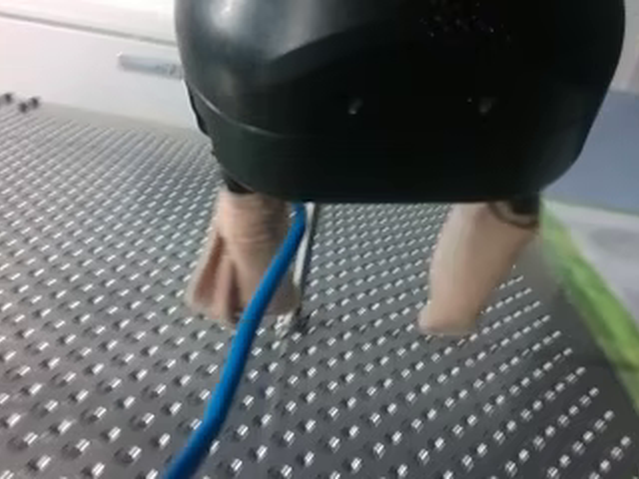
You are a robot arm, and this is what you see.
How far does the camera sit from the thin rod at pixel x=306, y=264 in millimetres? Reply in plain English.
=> The thin rod at pixel x=306, y=264 has a depth from the camera of 335 mm.
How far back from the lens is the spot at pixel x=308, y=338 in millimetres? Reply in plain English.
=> Seen from the camera, the spot at pixel x=308, y=338 lies at a depth of 335 mm.
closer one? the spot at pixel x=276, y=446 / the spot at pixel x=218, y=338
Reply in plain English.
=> Of the two, the spot at pixel x=276, y=446 and the spot at pixel x=218, y=338, the one nearest the camera is the spot at pixel x=276, y=446.
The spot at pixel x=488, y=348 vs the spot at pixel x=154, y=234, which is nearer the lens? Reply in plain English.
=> Of the spot at pixel x=488, y=348 and the spot at pixel x=154, y=234, the one in front from the camera's view is the spot at pixel x=488, y=348.
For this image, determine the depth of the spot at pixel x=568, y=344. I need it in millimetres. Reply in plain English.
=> Relative to the camera, the spot at pixel x=568, y=344 sits at a depth of 381 mm.
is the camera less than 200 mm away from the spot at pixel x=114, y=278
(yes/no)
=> no
